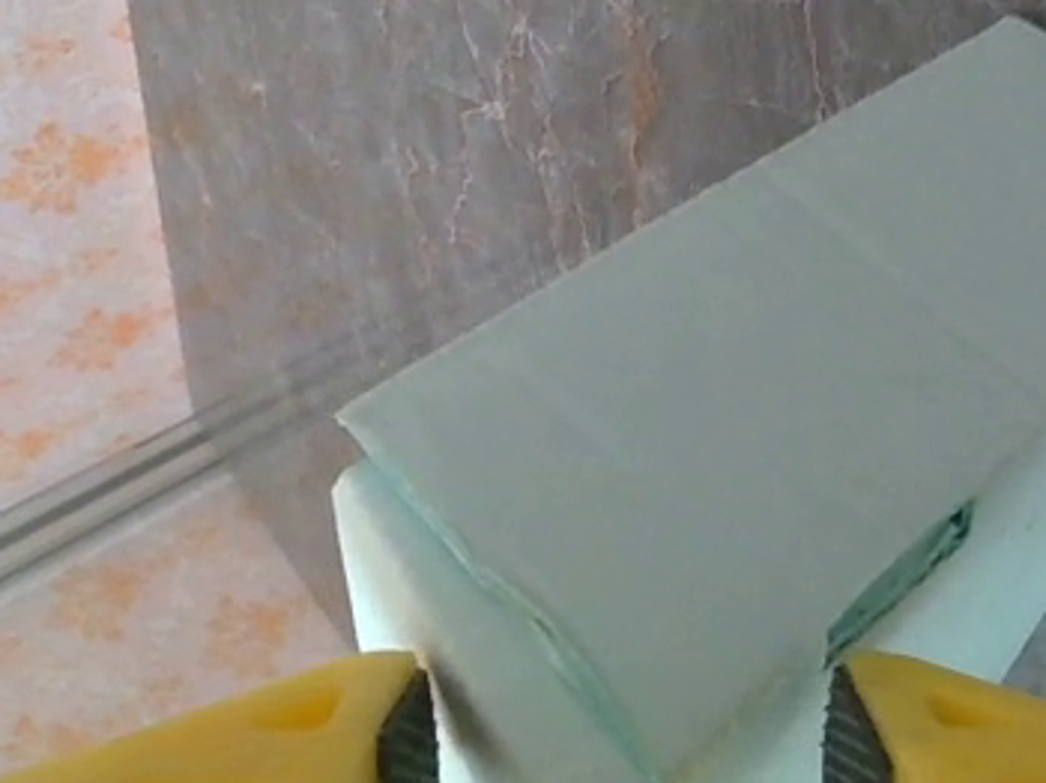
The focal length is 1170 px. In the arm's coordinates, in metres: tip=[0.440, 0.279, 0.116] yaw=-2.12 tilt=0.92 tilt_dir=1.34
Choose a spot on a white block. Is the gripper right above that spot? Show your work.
White block: at (620, 506)
Where the gripper would land: (632, 704)
Offset right in the image ≈ -0.012 m
Offset up in the image ≈ 0.007 m
Image right, in the arm's axes = (cos(yaw), sin(yaw)) = (cos(-2.12), sin(-2.12)) = (-0.522, -0.853)
Image up, in the arm's axes = (-sin(yaw), cos(yaw)) = (0.853, -0.522)
Move = offset right * image right + offset up * image up = -0.012 * (-0.522, -0.853) + 0.007 * (0.853, -0.522) = (0.012, 0.007) m
Goal = tip + move = (0.440, 0.279) + (0.012, 0.007) = (0.452, 0.286) m
Distance to move = sqrt(0.012^2 + 0.007^2) = 0.014 m
Lined up (within 0.02 m)? 0.014 < 0.02, so yes
